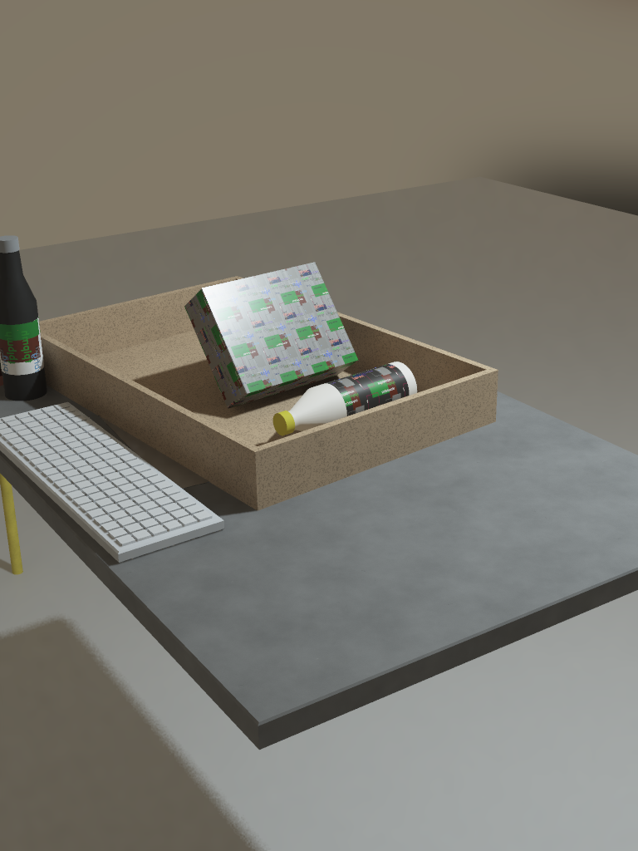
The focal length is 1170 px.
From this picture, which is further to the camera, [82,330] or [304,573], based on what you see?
[82,330]

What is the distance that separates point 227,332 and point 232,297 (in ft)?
0.183

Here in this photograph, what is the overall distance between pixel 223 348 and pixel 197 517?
36.0 centimetres

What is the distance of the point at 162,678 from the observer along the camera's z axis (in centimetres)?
265.9

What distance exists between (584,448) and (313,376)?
15.76 inches

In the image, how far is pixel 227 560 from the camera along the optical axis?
1.253m

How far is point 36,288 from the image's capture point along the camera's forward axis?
551.6 centimetres

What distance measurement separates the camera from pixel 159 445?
1.508 m

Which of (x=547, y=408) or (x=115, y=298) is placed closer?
(x=547, y=408)

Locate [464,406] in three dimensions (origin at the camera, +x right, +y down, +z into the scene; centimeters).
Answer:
(19.1, -2.5, 153.6)

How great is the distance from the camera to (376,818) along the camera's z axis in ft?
7.336

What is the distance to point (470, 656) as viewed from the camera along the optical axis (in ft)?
3.684

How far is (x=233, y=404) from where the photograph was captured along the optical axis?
1623 millimetres

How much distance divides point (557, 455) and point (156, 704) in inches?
54.95

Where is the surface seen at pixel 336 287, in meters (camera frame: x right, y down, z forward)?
(0.083, -0.641, 5.454)

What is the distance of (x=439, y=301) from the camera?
5241 millimetres

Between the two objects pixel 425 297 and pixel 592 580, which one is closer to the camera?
pixel 592 580
